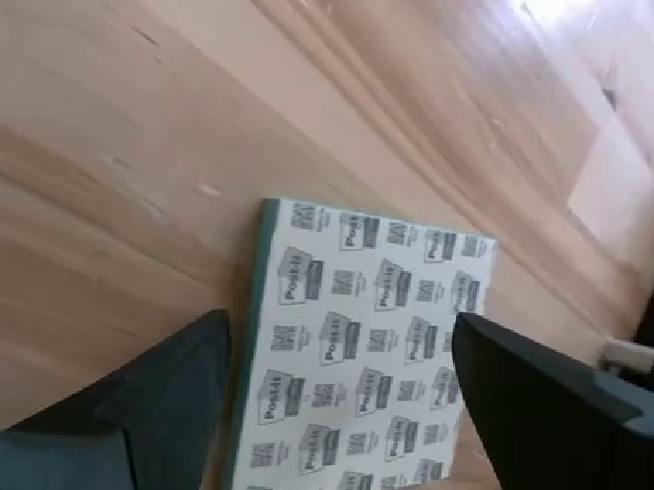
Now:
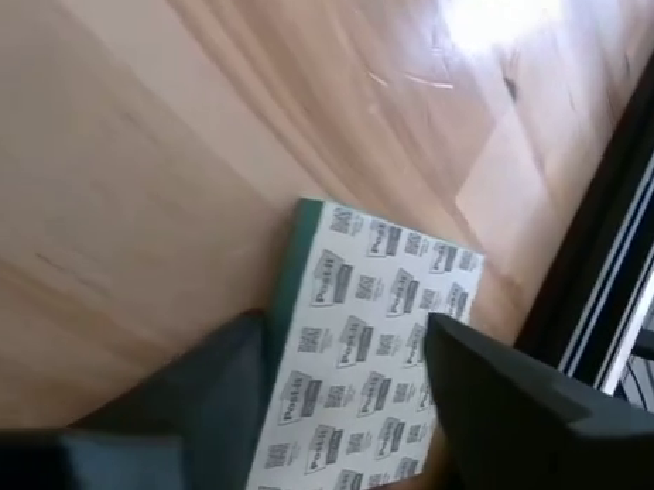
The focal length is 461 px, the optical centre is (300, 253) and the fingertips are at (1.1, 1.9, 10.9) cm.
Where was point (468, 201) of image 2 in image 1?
[579, 202]
